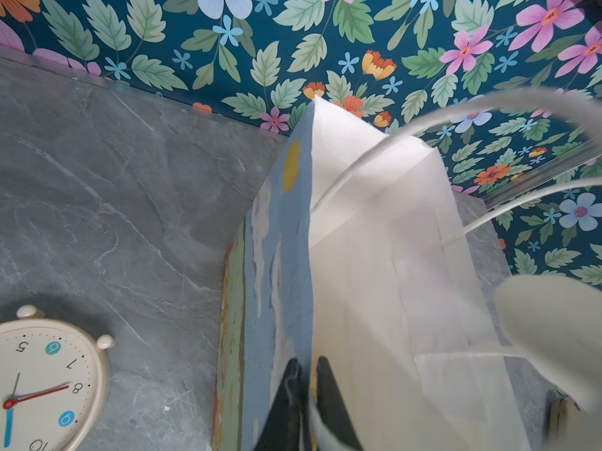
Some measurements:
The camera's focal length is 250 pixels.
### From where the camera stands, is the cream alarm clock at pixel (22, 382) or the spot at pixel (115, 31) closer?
the cream alarm clock at pixel (22, 382)

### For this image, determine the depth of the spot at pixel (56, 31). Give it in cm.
35.6 cm

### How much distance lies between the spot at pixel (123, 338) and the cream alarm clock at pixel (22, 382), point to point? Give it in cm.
7.5 cm

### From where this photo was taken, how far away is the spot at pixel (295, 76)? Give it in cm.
42.5 cm

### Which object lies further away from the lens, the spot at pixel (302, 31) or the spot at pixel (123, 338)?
the spot at pixel (302, 31)

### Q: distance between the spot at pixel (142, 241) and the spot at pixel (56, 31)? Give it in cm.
29.7 cm

